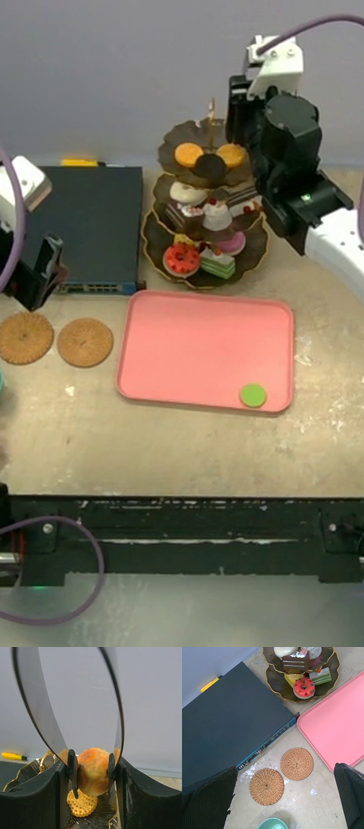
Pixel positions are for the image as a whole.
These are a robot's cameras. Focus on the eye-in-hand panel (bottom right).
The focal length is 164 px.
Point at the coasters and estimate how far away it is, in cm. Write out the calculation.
Location: (296, 763)
Opposite edges: (280, 764), (313, 764)
Size in pixels = 313 - 280 = 33 px
Actual size ≈ 9.9 cm
Distance from the camera = focal length × actual size / size in pixels = 164 × 9.9 / 33 = 49.2 cm
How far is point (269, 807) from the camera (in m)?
0.48
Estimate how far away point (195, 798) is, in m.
0.08
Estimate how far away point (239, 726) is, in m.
0.50
